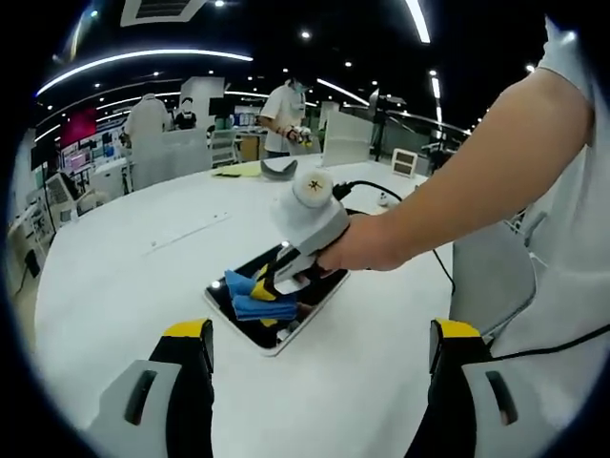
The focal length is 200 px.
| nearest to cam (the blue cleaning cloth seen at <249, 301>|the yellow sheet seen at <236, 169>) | blue cleaning cloth |
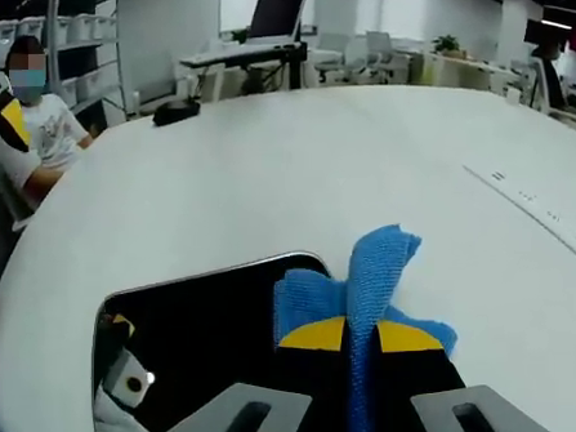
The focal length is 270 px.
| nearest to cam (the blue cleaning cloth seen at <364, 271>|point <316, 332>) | point <316, 332> |
